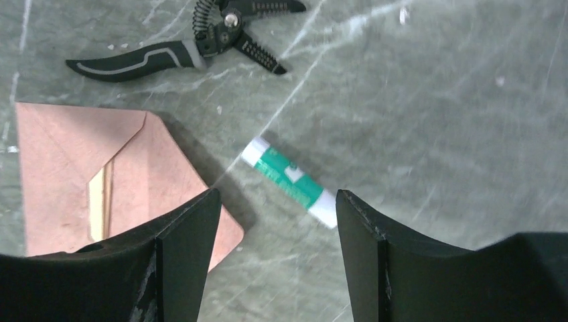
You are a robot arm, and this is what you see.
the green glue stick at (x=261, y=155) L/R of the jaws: Left.
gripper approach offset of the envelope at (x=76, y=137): 7.6 cm.
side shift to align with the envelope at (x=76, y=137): 16.2 cm left.
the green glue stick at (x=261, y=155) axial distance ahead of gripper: 4.7 cm.
